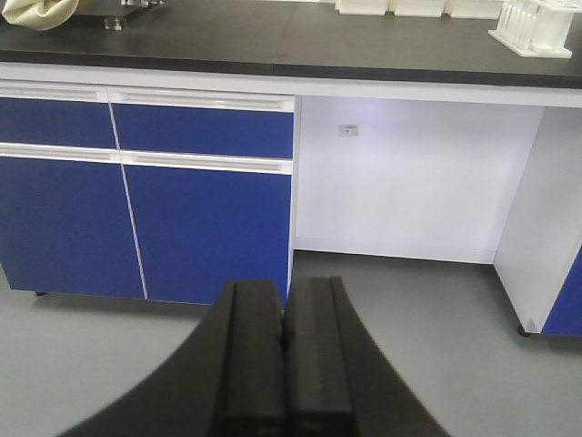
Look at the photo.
In this picture, how far from the camera is pixel [444, 76]? A rough figure will do. Say it as you would aloud.
eighty-five centimetres

In this picture, how far from the camera is the grey floor at [436, 301]? A rough figure will do. Say it as you would aloud.
one hundred thirty-four centimetres

In this picture, how far from the camera is pixel [23, 160]? A rough figure will do. Say it as you would aloud.
one hundred six centimetres

In this picture, how far from the camera is pixel [426, 351]? A rough figure will do. Say it as you would aloud.
one hundred nineteen centimetres

In this picture, how far from the camera is pixel [212, 151]? A rough figure will do. Say it as you would aloud.
one hundred centimetres

In this picture, how far from the camera is pixel [534, 39]? A rough figure will do. Say it as you would aloud.
ninety-two centimetres

Guess how far pixel [504, 93] is from the lens. A rough figure will do. Say it as you would aloud.
eighty-four centimetres

